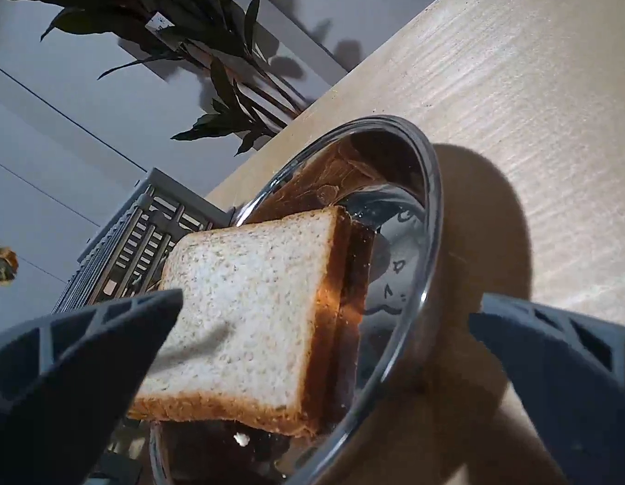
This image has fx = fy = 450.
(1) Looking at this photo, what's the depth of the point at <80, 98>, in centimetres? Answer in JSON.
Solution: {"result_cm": 216.2}
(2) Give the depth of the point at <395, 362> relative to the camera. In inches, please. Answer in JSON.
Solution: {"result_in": 4.9}
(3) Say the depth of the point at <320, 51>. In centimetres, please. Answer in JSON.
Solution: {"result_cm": 170.3}
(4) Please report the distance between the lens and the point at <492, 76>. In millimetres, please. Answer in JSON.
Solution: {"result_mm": 221}
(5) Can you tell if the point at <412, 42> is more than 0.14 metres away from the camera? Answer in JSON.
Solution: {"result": true}
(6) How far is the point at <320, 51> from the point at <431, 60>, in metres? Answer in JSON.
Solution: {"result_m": 1.553}
